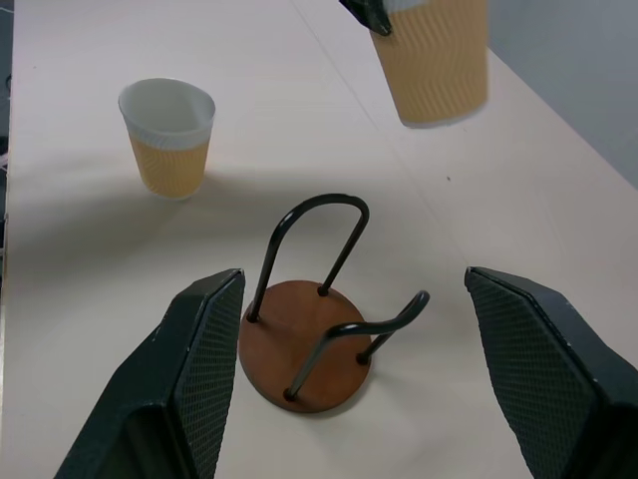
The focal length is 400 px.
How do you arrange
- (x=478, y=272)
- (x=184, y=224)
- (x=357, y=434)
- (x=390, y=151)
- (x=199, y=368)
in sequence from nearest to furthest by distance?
(x=199, y=368)
(x=478, y=272)
(x=357, y=434)
(x=184, y=224)
(x=390, y=151)

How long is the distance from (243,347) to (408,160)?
0.320 m

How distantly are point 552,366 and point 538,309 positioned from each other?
1.1cm

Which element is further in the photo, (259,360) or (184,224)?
(184,224)

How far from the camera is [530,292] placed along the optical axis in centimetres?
8.0

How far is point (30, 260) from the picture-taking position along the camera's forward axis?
29.2 centimetres

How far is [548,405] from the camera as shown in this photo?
0.069 metres

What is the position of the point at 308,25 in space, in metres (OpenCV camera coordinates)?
(-0.009, -0.351, 0.641)

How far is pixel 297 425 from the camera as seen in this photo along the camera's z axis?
0.885 ft

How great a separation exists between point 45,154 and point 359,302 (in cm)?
31.3

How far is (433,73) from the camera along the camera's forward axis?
215 mm

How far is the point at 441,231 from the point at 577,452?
38.0cm

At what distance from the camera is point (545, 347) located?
7.0cm

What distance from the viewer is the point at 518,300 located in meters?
0.079

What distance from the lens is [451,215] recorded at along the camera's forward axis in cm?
45.0

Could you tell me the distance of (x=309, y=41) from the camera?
612mm

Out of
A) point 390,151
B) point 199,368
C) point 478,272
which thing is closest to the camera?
point 199,368

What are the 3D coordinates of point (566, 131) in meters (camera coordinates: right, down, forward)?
(0.430, -0.184, 0.663)

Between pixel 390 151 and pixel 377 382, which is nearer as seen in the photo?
pixel 377 382

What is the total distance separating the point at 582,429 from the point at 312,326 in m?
0.254

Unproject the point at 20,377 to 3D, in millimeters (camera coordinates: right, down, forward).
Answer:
(-185, 87, 246)

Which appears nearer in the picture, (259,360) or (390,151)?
(259,360)
